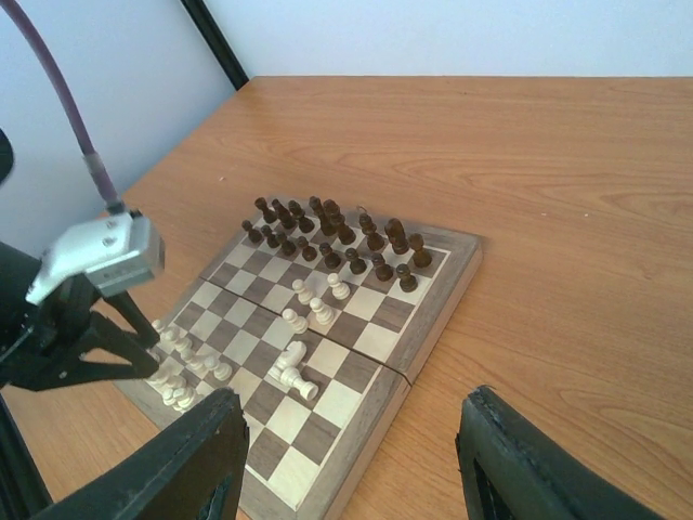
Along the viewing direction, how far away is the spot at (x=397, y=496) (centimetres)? 29.7 centimetres.
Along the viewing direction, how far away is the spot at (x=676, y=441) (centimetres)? 25.9 centimetres.
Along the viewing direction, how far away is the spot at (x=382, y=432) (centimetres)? 31.9 centimetres.
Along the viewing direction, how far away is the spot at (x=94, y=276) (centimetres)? 25.8 centimetres.
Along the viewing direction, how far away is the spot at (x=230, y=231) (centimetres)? 57.9 centimetres.
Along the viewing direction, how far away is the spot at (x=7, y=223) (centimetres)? 71.0 centimetres.
